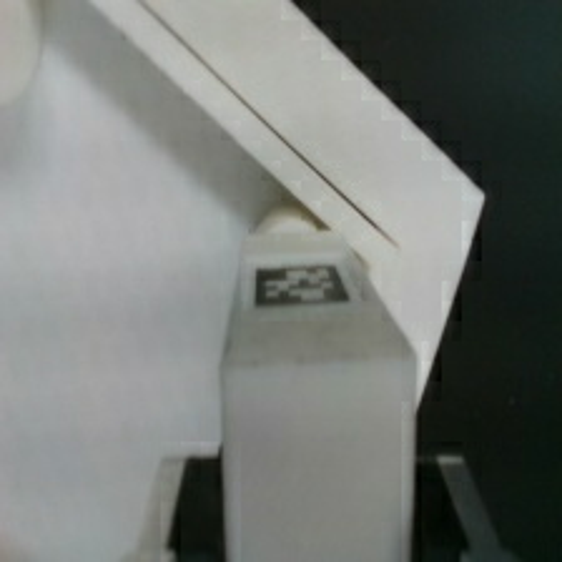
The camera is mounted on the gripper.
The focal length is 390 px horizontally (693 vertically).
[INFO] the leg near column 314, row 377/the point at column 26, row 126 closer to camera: The leg near column 314, row 377.
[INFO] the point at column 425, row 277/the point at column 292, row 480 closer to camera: The point at column 292, row 480.
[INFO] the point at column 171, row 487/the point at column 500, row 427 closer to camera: The point at column 171, row 487.
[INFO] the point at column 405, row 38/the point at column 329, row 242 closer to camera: The point at column 329, row 242.
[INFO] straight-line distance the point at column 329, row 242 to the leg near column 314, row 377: 0.061 m.
